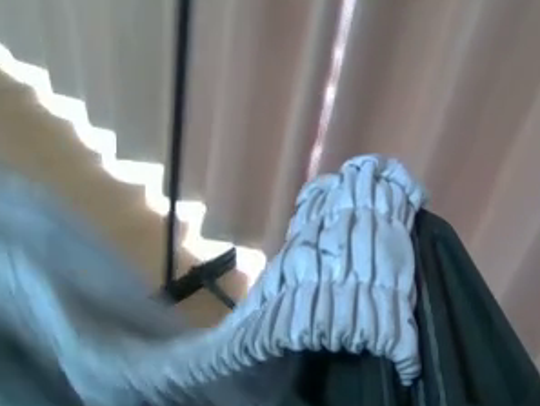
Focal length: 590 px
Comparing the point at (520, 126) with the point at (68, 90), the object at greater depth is the point at (68, 90).
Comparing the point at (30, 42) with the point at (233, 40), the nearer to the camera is the point at (233, 40).
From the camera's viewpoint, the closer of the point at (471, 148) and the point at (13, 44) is the point at (471, 148).
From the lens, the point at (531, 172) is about 30.6 inches away.
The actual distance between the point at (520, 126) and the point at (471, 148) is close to 3.2 inches.
